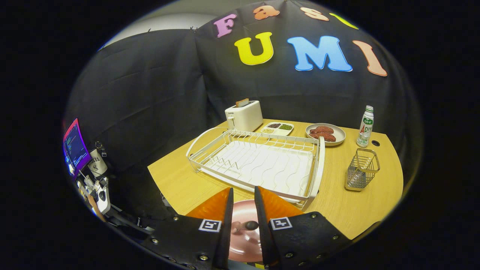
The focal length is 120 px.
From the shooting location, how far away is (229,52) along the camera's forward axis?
72.1 cm

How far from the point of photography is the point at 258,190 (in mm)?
127

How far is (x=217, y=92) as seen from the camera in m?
1.006

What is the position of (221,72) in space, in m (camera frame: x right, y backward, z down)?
(-0.188, -0.867, -0.641)

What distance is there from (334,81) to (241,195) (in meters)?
0.777

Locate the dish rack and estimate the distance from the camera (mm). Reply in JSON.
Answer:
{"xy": [258, 163], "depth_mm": 406}

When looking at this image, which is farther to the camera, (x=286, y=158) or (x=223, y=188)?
(x=286, y=158)

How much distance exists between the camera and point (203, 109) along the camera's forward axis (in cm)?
107.7

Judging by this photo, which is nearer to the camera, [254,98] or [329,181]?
[329,181]

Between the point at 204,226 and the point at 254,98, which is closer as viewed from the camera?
the point at 204,226

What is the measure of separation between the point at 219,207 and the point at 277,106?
0.801 metres

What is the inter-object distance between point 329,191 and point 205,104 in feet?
3.815

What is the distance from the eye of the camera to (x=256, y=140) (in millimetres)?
572

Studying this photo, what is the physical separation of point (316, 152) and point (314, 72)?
54.6 centimetres

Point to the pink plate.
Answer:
(244, 240)

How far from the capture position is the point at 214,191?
32.8 cm

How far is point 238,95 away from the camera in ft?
2.967

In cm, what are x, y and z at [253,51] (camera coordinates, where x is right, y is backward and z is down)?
(6.1, -63.8, -71.3)

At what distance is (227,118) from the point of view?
2.057 ft
